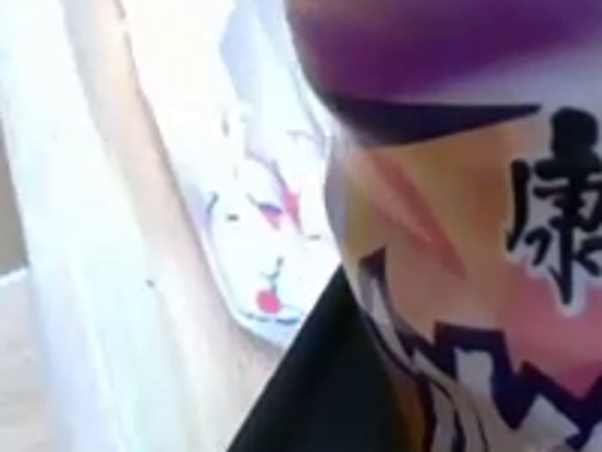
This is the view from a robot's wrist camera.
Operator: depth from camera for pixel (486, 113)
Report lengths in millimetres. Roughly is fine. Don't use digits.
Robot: Sixty-four millimetres
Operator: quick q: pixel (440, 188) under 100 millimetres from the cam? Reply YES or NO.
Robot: YES
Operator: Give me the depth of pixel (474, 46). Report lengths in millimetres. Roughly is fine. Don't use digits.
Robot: Sixty-two millimetres
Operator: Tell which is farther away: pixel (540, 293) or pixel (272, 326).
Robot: Pixel (272, 326)
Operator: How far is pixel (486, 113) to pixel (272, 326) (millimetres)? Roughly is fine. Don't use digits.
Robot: Four hundred seventy-four millimetres
